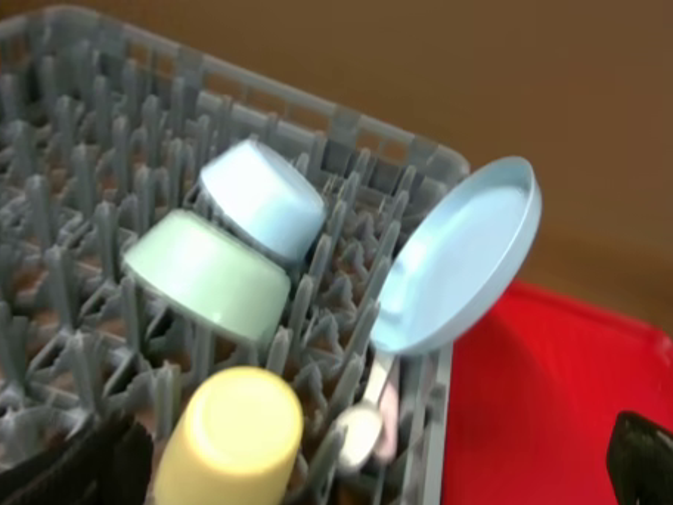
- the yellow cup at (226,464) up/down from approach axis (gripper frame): 10.1 cm down
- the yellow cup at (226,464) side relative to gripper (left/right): left
